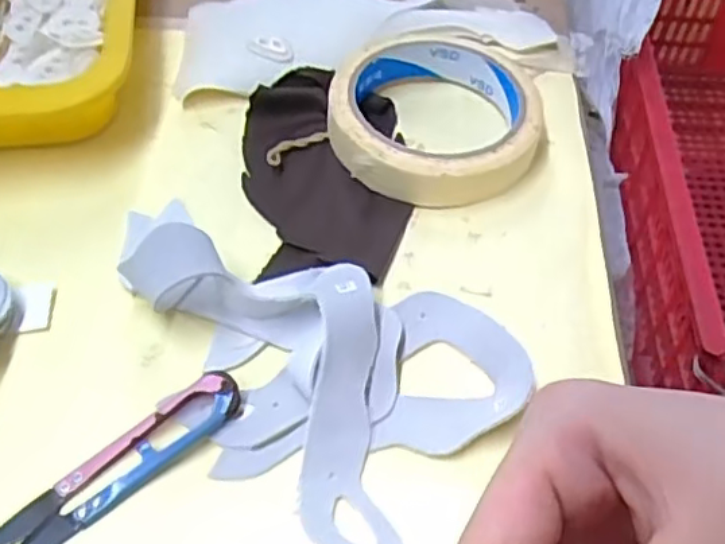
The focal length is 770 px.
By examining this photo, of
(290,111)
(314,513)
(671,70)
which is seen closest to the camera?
(314,513)

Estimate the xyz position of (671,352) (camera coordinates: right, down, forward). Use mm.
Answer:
(272, 71, 679)

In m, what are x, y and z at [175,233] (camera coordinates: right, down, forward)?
(-0.070, -0.014, 0.288)

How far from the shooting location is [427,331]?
307 millimetres

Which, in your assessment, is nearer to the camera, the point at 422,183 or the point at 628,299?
the point at 422,183

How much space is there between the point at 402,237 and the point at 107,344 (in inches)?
5.17

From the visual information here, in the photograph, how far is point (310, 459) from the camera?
0.892 ft

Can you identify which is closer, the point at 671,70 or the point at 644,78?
the point at 644,78

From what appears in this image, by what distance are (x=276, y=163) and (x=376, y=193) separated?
0.048 m

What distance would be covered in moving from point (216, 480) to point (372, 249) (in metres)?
0.118

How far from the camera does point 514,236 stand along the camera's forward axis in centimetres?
33.8

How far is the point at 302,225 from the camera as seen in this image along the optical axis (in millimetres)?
339

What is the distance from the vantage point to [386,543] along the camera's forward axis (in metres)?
0.259

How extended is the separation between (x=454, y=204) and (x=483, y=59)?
8.5cm

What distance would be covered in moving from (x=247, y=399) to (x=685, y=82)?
92.0 centimetres

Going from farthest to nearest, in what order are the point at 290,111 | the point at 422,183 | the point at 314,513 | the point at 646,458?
the point at 290,111
the point at 422,183
the point at 314,513
the point at 646,458

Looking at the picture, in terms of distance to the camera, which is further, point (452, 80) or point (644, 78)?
point (644, 78)

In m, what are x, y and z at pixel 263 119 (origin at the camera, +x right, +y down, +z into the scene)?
(-0.048, -0.074, 0.372)

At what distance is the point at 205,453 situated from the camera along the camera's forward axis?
0.907 ft

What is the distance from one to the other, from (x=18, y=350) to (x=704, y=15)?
3.070ft

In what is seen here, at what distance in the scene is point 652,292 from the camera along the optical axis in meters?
0.735

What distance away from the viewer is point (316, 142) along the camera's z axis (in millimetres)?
370

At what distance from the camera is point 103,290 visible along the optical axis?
319 mm
